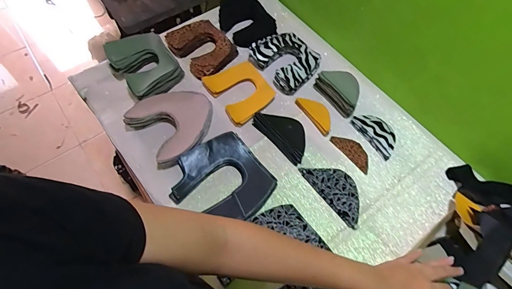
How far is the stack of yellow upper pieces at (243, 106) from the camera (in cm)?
74.6
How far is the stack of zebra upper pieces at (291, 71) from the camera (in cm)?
78.4
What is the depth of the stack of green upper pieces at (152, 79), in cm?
76.2
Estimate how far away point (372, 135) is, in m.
0.693
